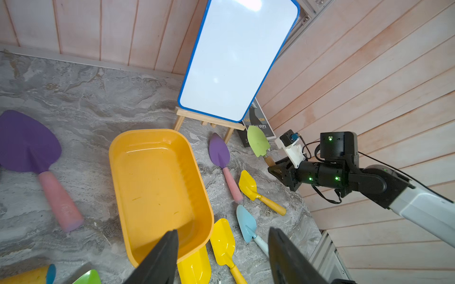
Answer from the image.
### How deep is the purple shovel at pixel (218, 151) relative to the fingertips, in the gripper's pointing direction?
Roughly 38.5 cm

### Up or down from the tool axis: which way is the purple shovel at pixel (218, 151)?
Down

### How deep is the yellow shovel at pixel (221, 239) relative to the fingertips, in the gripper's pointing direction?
Roughly 18.5 cm

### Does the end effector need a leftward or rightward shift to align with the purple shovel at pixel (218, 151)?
Left

